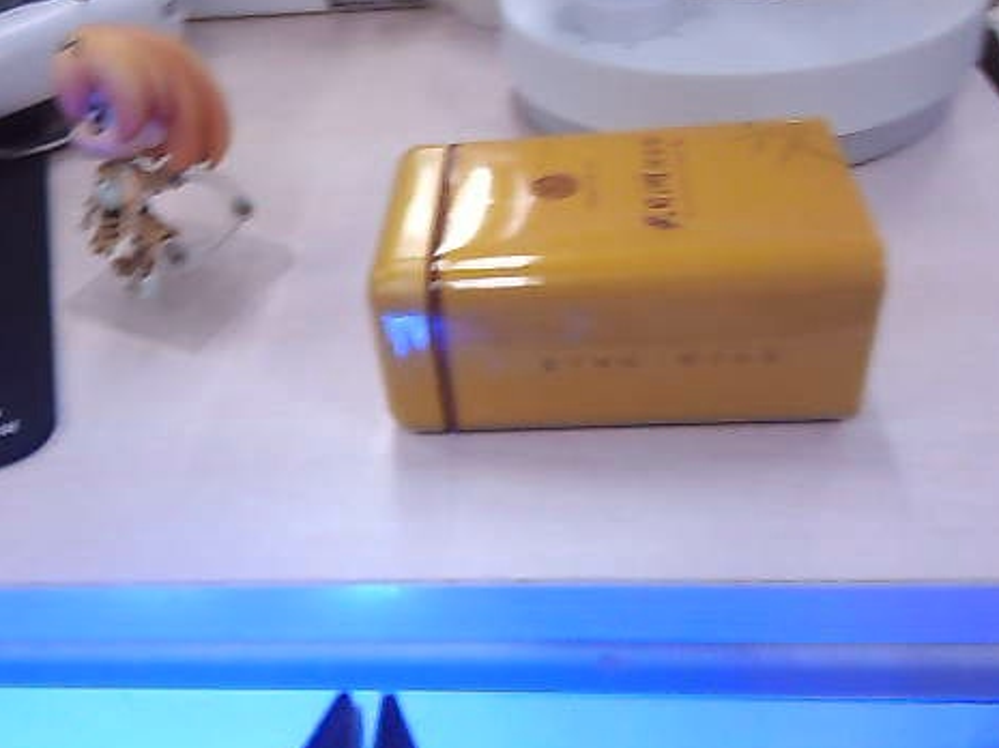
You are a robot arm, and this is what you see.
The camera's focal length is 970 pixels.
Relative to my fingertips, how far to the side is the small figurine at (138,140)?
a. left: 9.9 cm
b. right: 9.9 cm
a
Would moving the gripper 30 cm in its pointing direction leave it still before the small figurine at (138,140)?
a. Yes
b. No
b
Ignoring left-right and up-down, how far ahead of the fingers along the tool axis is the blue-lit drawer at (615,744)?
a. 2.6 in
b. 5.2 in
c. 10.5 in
b
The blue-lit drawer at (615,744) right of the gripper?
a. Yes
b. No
a
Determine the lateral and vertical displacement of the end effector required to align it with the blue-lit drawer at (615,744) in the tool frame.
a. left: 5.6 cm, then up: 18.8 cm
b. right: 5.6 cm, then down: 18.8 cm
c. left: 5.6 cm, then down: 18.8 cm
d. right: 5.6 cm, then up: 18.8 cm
b
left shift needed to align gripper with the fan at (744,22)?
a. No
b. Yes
a
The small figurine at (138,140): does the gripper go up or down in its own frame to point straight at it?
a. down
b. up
a
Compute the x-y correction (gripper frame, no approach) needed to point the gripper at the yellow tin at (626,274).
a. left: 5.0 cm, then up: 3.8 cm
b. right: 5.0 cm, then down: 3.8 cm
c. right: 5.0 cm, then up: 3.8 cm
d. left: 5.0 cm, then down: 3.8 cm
b
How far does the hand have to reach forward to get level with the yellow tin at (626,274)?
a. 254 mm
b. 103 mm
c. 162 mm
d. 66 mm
c
